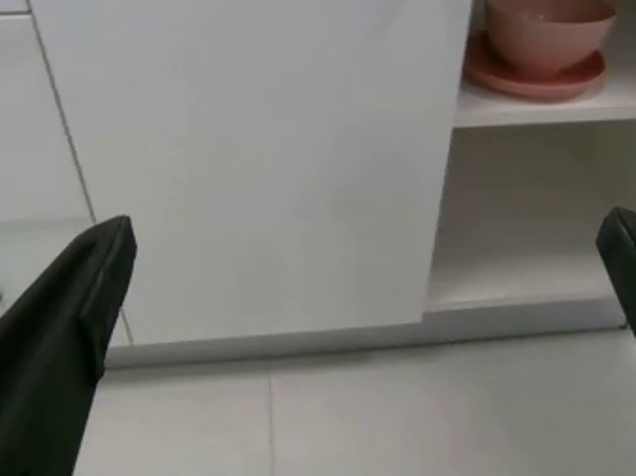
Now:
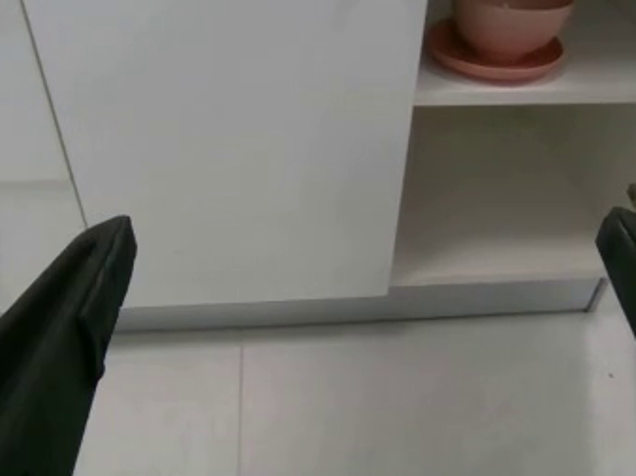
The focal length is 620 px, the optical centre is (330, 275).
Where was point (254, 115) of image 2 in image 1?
[285, 145]
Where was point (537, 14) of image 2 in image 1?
[579, 27]
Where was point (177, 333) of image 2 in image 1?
[202, 366]
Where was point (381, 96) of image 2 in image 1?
[419, 121]
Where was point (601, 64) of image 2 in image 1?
out of view
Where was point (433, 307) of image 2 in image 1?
[466, 330]
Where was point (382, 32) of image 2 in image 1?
[422, 55]
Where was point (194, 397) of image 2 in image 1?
[223, 435]
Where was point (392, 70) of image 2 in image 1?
[432, 94]
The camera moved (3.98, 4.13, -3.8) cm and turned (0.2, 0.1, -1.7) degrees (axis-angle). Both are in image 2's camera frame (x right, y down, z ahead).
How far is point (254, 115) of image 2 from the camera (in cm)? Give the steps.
Match in image 1: (285, 145)
Lens distortion: small
With the camera's turn undone = (285, 145) rotated by (-0.2, -0.1, 1.7) degrees = (288, 146)
Shift in x = 288 - 254 = 34 px
Pixels from centre = 288 - 330 = -42 px
Depth = (focal length × move right - pixels from centre × move ahead) / shift = (620 × 3.98 - (-42) × (-3.8)) / 34 = (2467.6 - 159.6) / 34 = 2308 / 34 = 67.9 cm
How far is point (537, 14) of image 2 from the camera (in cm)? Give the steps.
Match in image 1: (579, 27)
Lens distortion: small
With the camera's turn undone = (579, 27) rotated by (-0.2, -0.1, 1.7) degrees = (585, 37)
Shift in x = 585 - 537 = 48 px
Pixels from centre = 585 - 330 = 255 px
Depth = (focal length × move right - pixels from centre × move ahead) / shift = (620 × 3.98 - 255 × (-3.8)) / 48 = (2467.6 - (-969)) / 48 = 3436.6 / 48 = 71.6 cm
